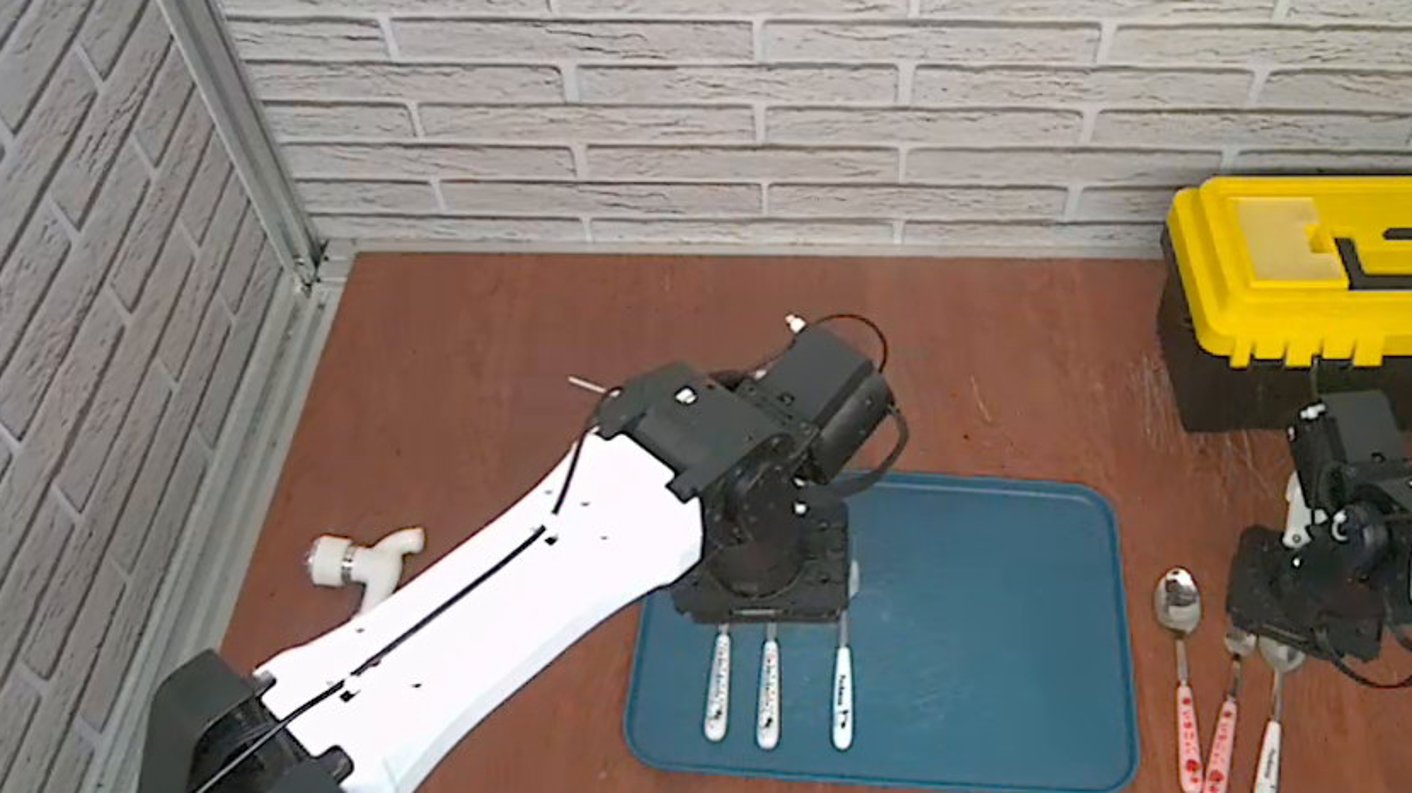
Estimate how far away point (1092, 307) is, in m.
1.19
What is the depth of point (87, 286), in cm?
91.3
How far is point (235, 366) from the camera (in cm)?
116.0
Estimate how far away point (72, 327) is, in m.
0.90
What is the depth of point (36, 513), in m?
0.86
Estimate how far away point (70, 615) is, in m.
0.90
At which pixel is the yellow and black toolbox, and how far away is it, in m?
(1288, 305), 0.977 m
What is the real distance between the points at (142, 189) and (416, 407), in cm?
28.2
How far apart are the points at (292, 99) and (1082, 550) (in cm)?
81.0
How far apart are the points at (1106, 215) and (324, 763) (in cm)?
96.4
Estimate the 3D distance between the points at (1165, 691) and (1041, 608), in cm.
11.2
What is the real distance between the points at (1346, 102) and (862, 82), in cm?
44.4
